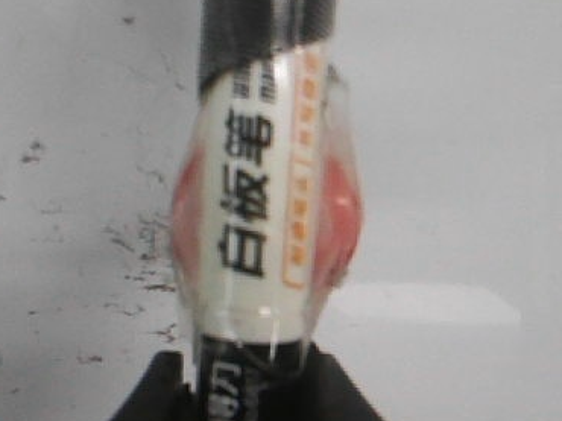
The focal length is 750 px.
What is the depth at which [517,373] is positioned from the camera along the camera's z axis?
0.227 m

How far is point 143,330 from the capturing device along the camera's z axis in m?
0.209

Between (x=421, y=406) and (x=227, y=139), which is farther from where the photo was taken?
(x=421, y=406)

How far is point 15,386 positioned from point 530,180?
155 millimetres

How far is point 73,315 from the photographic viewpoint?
8.06 inches

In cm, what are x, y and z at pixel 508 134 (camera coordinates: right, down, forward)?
(5.5, -1.8, 18.6)

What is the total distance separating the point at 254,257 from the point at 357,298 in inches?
4.74

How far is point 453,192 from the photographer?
193 mm

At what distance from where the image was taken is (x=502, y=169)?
19.1 centimetres

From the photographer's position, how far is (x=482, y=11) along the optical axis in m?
0.169

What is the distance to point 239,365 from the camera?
9.6 centimetres

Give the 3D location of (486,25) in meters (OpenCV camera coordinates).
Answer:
(0.045, -0.041, 0.171)

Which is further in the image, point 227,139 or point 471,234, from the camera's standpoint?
point 471,234

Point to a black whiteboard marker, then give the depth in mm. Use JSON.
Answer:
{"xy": [262, 210], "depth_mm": 92}

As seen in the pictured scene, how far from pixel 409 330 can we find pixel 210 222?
134 millimetres

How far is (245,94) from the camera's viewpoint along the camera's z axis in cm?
8.9

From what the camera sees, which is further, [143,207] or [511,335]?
[511,335]

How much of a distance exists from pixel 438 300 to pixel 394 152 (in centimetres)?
4.9
